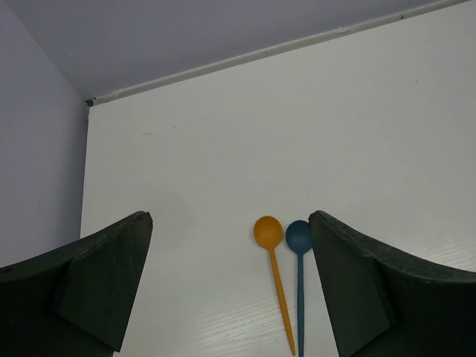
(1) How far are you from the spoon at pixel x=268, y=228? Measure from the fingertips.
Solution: Roughly 279 mm
